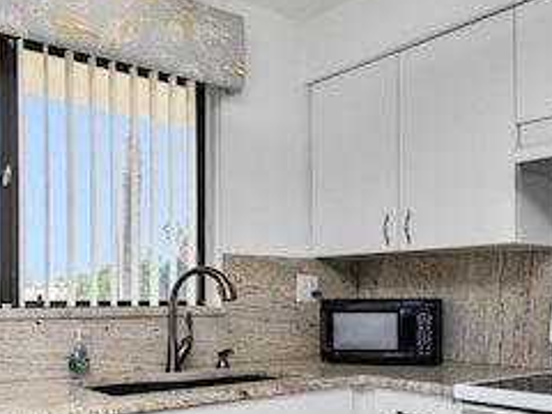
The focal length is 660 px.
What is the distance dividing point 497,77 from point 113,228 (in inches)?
59.3

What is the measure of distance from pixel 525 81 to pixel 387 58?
0.69 m

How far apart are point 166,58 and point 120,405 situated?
143 centimetres

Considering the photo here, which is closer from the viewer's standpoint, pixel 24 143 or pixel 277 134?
pixel 24 143

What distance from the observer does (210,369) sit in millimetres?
2610

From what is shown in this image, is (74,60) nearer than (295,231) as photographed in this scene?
Yes

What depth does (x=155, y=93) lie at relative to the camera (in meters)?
2.75

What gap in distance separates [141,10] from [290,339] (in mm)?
1477

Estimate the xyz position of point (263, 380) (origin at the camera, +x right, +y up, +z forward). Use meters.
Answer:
(-0.04, -0.60, 2.21)

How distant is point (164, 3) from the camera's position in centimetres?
268

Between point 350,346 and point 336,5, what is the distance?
149cm

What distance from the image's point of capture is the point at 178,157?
9.25 ft

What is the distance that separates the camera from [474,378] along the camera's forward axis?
2.08 metres

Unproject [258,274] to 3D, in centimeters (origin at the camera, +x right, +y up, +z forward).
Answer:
(-7, -31, 292)

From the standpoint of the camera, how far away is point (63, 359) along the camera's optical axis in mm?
2323

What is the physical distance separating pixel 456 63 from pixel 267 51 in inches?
36.7

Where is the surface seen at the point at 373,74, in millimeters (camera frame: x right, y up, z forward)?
(416, 536, 2866)

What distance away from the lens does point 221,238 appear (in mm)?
2859

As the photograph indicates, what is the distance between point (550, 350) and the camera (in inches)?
93.1

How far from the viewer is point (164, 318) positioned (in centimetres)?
260

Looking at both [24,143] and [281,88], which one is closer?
[24,143]
